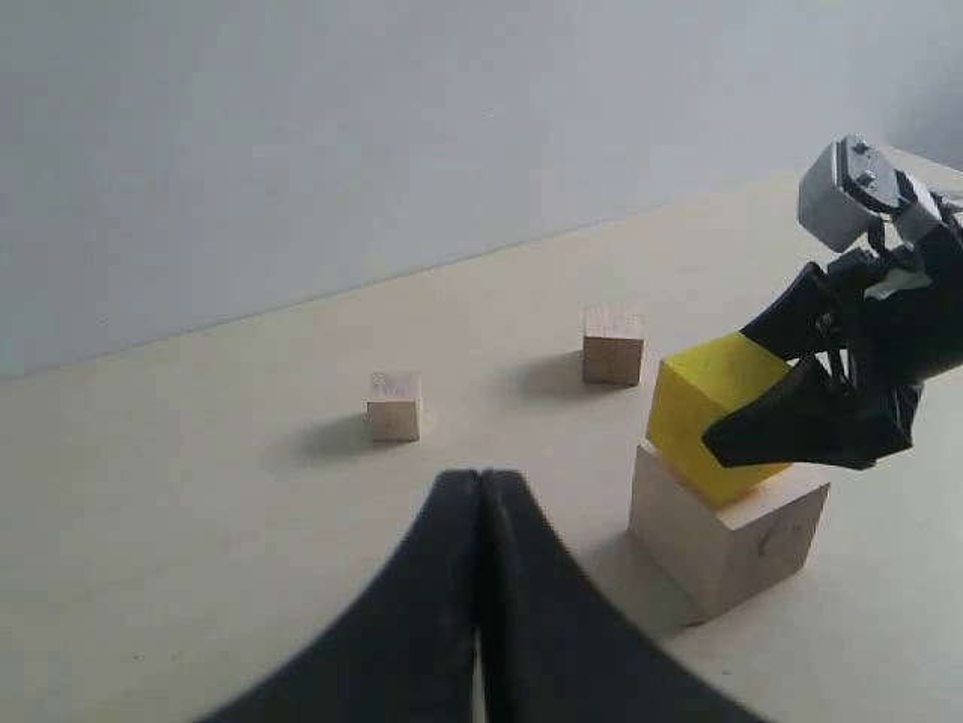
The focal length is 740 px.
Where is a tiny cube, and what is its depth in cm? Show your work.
Location: (393, 395)
Endpoints: (394, 372), (394, 440)
Span in pixels = 440 − 372 = 68 px
True span ≈ 5.4 cm
Distance from the camera = focal length × true span / span in pixels = 740 × 5.4 / 68 = 58.8 cm
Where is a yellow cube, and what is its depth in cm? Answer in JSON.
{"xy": [707, 380], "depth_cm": 39.4}
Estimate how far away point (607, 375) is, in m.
0.638
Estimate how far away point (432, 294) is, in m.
0.774
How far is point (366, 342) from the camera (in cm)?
70.5
